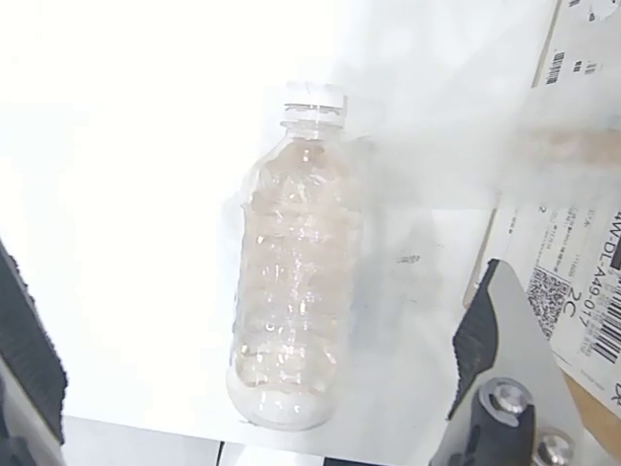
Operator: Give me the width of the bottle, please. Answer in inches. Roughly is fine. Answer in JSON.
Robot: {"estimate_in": 2}
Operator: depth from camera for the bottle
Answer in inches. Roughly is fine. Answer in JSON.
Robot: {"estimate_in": 9}
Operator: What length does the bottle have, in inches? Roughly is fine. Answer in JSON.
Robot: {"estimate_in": 8}
